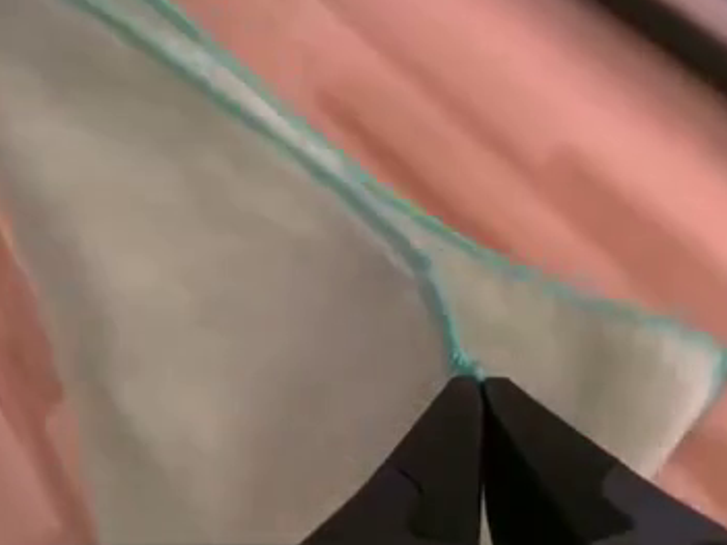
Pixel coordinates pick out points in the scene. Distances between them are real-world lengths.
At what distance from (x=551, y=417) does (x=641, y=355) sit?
0.215 m

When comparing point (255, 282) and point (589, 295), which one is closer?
point (589, 295)

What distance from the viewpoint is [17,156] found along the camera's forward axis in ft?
1.339

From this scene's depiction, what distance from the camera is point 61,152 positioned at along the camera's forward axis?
40.0 centimetres

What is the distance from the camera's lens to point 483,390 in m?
0.099

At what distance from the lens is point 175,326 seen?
340mm

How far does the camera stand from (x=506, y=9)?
365 mm

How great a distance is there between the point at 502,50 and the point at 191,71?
17.6 centimetres

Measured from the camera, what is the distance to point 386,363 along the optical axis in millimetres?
305

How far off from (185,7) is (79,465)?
273mm

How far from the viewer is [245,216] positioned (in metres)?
0.352

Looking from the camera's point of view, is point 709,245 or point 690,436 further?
point 709,245

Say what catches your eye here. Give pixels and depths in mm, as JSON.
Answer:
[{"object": "teal hem", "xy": [456, 355], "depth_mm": 295}]

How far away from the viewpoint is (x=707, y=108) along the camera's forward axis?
0.314m

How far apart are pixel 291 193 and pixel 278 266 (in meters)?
0.040

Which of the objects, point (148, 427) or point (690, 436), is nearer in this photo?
point (690, 436)

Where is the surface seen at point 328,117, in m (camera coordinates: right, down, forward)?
(-0.018, -0.083, 0.367)

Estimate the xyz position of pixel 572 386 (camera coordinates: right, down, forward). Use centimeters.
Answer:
(9.0, 4.9, 28.1)
